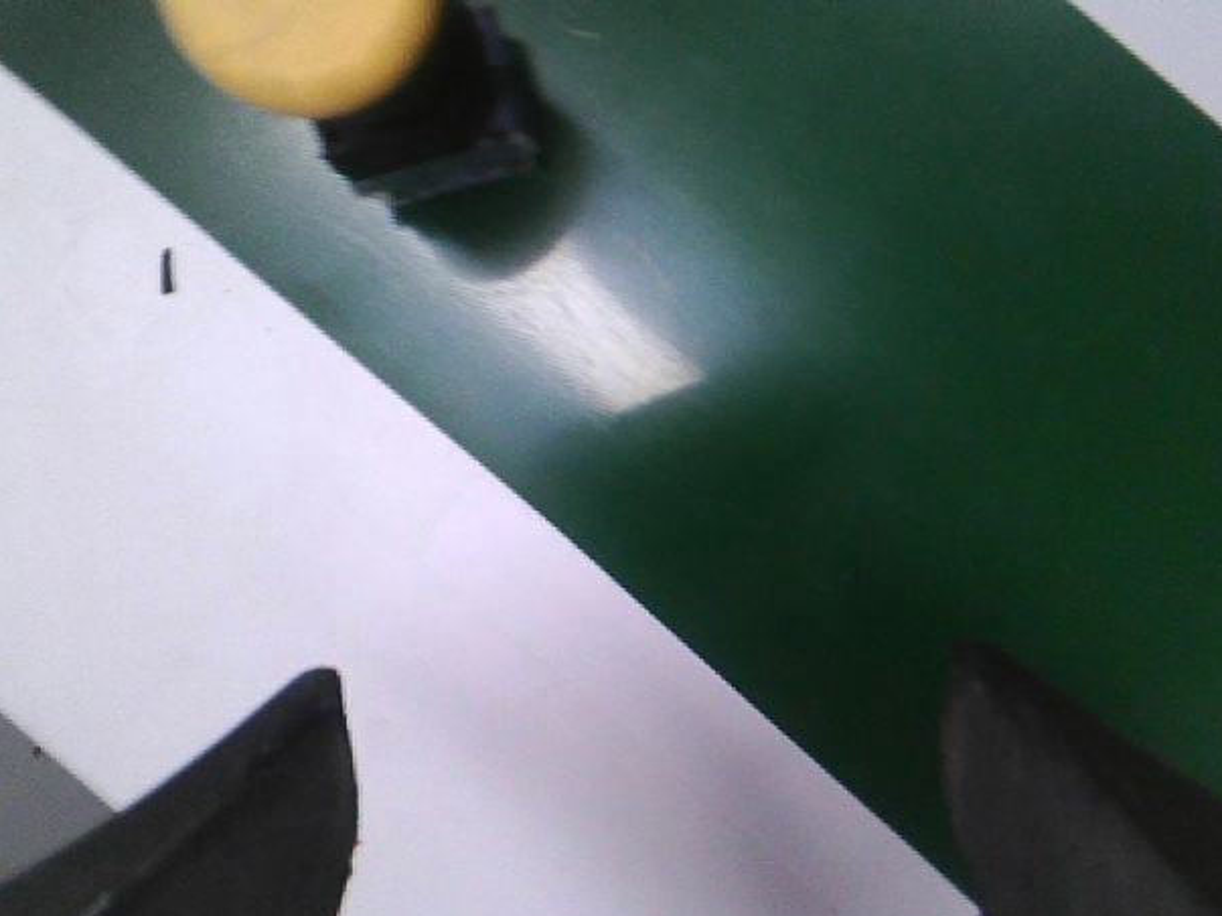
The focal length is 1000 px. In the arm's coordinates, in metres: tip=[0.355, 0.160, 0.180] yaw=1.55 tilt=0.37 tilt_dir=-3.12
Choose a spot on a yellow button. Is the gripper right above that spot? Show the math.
Yellow button: pixel (313, 59)
Where the gripper would land: (667, 618)
Error right in the picture ~ -0.043 m
Error up in the picture ~ 0.084 m
Picture right, in the arm's axes = (cos(yaw), sin(yaw)) = (cos(1.55), sin(1.55)) = (0.021, 1.000)
Picture up, in the arm's axes = (-sin(yaw), cos(yaw)) = (-1.000, 0.021)
Move = error right * picture right + error up * picture up = -0.043 * (0.021, 1.000) + 0.084 * (-1.000, 0.021) = (-0.085, -0.041) m
Goal = tip + move = (0.355, 0.160) + (-0.085, -0.041) = (0.270, 0.119) m
Distance to move = sqrt((-0.085)**2 + (-0.041)**2) = 0.094 m
Lined up (within 0.02 m)? 0.094 >= 0.02, so no
